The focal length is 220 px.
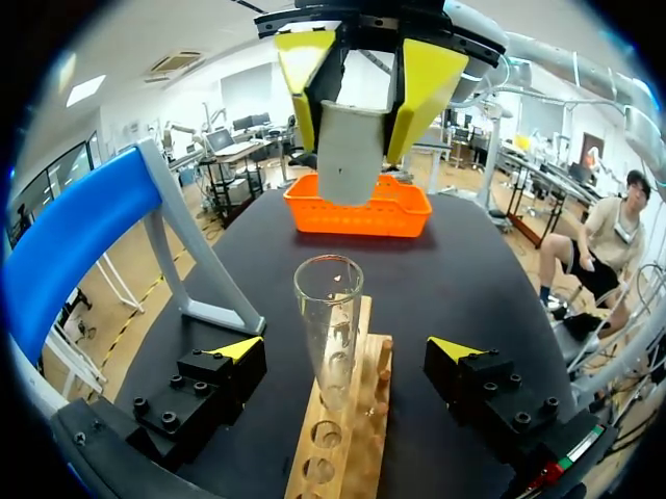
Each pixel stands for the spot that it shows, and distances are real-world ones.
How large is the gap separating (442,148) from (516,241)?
1.203 metres

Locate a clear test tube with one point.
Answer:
(328,329)

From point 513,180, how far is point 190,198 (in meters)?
5.908

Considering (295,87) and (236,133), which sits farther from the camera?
(236,133)

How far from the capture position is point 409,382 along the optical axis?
0.724 ft

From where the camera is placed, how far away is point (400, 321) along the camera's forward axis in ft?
0.951

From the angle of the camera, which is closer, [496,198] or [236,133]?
[496,198]

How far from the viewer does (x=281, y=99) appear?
13.463ft

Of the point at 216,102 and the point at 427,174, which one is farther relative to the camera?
the point at 216,102

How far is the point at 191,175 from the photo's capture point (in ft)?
12.157

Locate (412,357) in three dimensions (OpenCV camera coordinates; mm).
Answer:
(85, 121, 246)

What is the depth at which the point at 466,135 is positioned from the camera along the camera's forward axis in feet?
11.158

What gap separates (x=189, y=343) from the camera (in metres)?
0.255

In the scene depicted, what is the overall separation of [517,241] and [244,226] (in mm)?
2330

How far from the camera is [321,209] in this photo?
0.420m

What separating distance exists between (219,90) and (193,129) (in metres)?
4.210

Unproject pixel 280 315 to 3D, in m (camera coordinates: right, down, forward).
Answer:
(-0.091, 0.080, 0.303)

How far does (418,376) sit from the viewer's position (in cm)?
22.5
